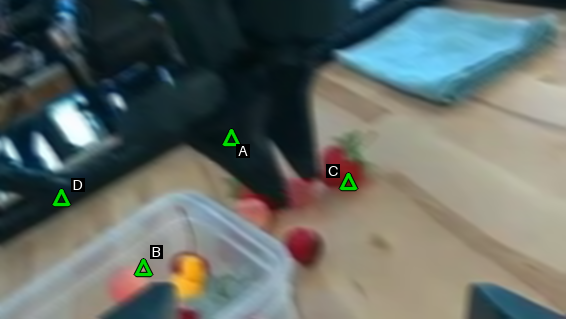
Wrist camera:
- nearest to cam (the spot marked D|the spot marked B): spot marked B
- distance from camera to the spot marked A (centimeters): 38.3
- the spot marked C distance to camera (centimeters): 47.7
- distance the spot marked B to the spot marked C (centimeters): 16.0
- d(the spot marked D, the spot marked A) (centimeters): 40.4
